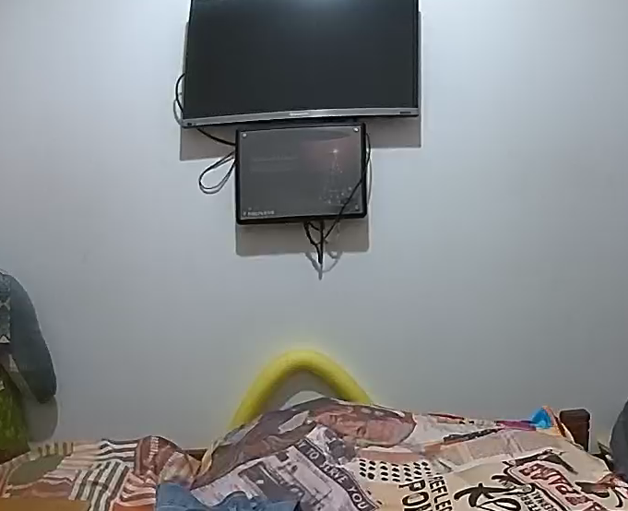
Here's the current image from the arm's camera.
How far does the camera sit from the printed bedspread @ 518,499? I need it in meters.
about 0.64 metres
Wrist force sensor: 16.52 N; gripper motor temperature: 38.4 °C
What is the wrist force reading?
The wrist force sensor reads 16.52 N.
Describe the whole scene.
A dark flat screen is mounted on a pale wall, with a smaller dark panel and loose black cables below it. In the foreground is a bed-like surface covered in fabric printed with words and pictures. A yellow curved tube rises behind the fabric, and dark clothing-like fabric hangs at the left edge.
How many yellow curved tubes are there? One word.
One
The spot at pixel 237,379 is how far from the camera? I need it in meters.
about 1.79 metres
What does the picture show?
The picture shows a wall-mounted screen and a smaller panel above printed bedding, with a yellow curved tube behind it.
